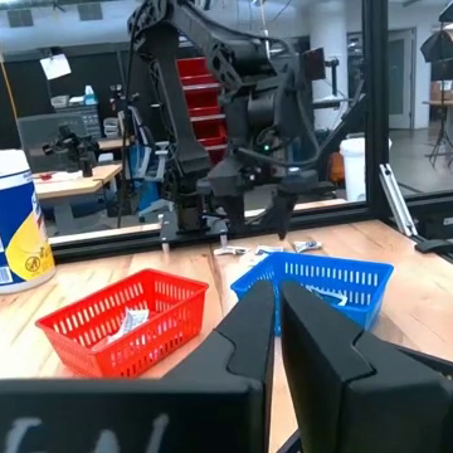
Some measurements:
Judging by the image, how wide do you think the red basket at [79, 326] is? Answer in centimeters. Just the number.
15.5

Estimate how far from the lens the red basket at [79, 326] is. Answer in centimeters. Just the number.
44.0

